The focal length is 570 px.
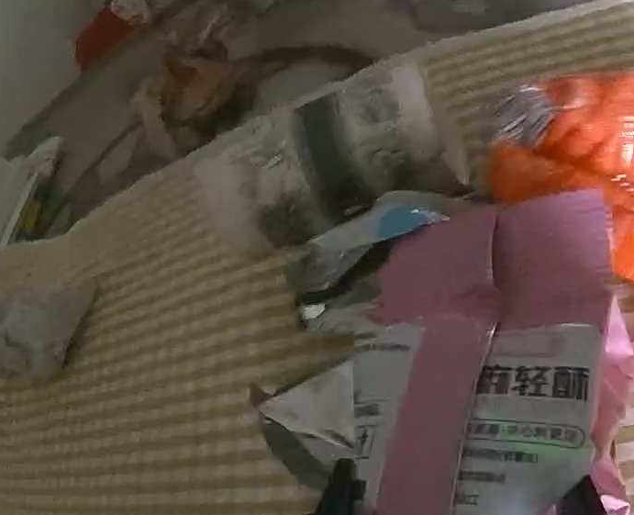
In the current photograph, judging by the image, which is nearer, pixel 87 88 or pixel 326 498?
pixel 326 498

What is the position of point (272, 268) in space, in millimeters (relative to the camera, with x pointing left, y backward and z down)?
(20, -252, 5)

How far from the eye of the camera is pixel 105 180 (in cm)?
43.1

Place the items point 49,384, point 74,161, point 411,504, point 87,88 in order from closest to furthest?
point 411,504
point 49,384
point 74,161
point 87,88

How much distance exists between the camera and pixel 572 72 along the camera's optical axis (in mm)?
213

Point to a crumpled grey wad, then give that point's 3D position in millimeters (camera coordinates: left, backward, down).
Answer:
[31, 327], at (171, -301, 34)

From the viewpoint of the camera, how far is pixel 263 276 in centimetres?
25.2

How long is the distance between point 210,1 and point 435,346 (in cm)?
52.0

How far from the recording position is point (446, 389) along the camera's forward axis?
10.8 cm

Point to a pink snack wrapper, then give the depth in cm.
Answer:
(504,400), 10.0 cm

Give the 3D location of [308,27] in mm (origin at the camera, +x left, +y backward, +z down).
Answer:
(13, -368, -158)

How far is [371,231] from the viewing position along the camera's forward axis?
161 millimetres

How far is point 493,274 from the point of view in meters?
0.124

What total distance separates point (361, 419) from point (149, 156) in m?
0.337

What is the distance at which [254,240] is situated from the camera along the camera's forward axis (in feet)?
0.640

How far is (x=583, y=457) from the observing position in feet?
0.291

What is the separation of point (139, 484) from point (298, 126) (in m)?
0.172

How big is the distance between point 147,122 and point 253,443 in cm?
22.3

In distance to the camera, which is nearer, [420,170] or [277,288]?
[420,170]
